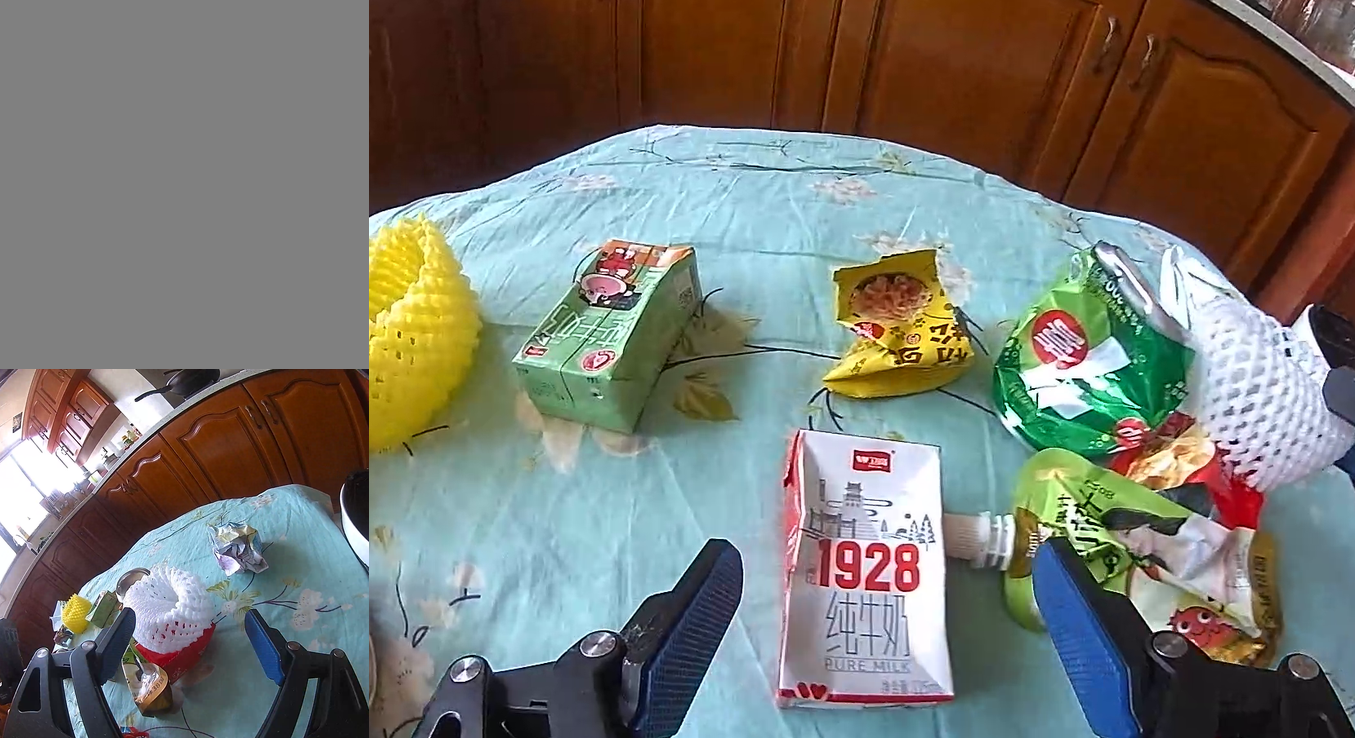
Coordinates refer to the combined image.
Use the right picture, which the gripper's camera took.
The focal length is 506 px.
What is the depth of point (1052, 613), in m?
0.099
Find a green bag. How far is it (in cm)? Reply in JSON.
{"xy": [1096, 361], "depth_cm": 19.1}
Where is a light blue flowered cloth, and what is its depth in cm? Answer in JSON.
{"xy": [761, 206], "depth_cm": 28.6}
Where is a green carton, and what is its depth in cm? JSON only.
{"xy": [611, 336], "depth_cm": 16.6}
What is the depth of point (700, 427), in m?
0.188
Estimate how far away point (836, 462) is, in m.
0.158
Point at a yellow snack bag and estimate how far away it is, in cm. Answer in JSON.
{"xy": [905, 329], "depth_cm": 20.0}
